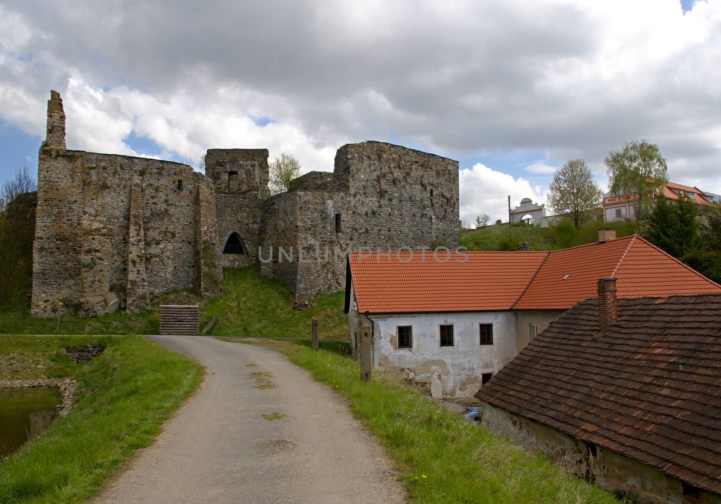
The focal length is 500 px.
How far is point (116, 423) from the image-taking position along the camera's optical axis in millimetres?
8573

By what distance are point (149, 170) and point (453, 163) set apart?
2174 centimetres

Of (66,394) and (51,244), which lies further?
(51,244)

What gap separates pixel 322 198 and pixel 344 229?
8.00 ft

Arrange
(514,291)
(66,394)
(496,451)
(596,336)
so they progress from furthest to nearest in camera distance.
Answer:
(514,291)
(66,394)
(596,336)
(496,451)

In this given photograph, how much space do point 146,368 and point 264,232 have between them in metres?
20.2

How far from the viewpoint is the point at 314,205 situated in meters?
31.7

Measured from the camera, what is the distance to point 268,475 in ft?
20.2

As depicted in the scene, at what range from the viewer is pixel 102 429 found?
840cm

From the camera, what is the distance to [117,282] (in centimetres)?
2756

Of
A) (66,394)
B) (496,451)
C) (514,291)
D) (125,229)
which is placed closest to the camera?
(496,451)

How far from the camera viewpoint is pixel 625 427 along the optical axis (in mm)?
9395

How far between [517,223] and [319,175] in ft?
92.4

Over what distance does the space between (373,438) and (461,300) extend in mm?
14805

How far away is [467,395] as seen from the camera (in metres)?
21.0

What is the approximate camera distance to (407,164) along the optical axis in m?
35.6

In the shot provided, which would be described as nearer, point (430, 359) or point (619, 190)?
point (430, 359)

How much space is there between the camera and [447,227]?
3758cm

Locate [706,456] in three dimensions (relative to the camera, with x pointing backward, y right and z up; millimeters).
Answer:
(-7683, 5334, -3161)

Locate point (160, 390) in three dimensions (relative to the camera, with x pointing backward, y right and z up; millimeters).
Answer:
(-11081, -4431, -3074)

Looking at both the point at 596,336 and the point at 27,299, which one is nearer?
the point at 596,336

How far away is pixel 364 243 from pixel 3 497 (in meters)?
28.1

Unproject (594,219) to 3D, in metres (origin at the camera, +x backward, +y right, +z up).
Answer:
(-48.85, 22.93, 3.15)
